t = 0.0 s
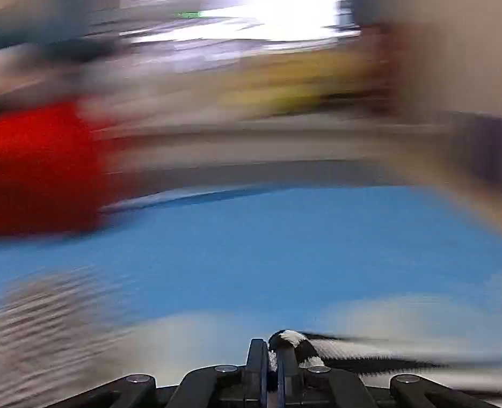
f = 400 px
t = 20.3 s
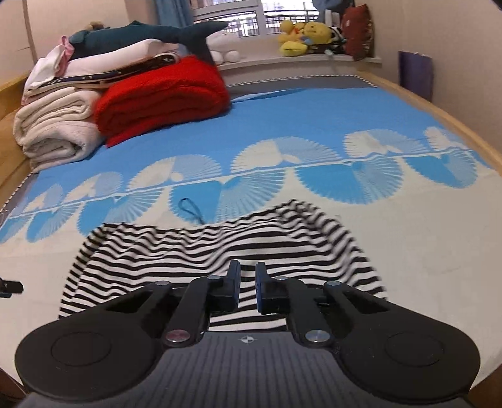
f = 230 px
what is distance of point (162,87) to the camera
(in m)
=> ~0.77 metres
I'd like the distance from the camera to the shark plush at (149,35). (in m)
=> ~0.80 metres
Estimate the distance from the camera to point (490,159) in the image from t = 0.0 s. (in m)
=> ~1.03 metres
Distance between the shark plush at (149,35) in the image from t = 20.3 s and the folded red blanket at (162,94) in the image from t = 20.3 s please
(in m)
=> ~0.36 metres
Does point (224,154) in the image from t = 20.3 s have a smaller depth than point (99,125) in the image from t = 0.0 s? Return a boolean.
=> true
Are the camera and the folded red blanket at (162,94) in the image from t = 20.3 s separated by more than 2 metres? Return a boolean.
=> false
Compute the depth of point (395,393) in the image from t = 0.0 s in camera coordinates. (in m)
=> ~0.08 metres
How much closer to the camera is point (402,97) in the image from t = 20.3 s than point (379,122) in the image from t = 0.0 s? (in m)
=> 0.46 metres
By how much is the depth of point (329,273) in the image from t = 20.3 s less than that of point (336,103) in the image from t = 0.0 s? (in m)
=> 1.05 metres
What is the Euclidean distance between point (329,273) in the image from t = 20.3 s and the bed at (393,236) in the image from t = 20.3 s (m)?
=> ~0.15 metres
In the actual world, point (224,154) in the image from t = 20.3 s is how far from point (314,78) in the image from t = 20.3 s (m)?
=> ~0.89 metres
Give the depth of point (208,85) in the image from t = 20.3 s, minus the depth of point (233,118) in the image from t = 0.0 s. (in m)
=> -0.43 metres
